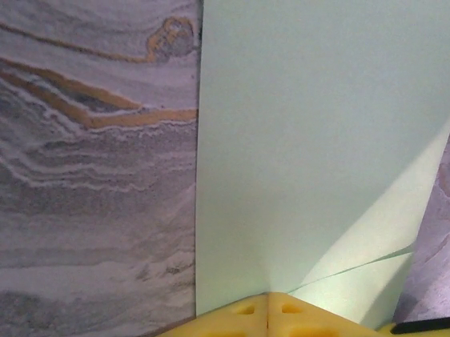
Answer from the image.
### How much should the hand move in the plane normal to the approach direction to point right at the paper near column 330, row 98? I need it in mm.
17 mm right, 58 mm up

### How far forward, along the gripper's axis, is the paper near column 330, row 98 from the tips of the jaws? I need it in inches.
0.7 in

